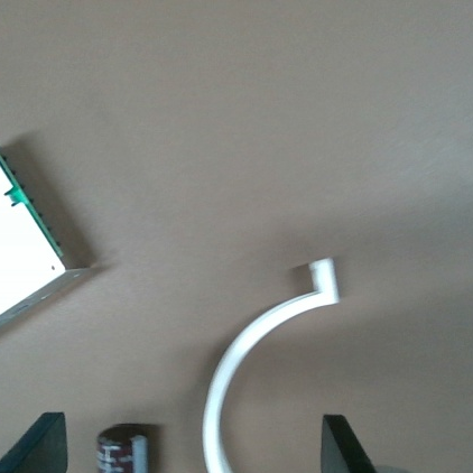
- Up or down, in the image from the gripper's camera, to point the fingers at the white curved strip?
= up
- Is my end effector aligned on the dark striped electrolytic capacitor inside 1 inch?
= nope
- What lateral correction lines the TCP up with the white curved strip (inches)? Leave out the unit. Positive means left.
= -2.0
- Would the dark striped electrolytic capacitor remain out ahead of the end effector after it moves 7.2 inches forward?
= nope
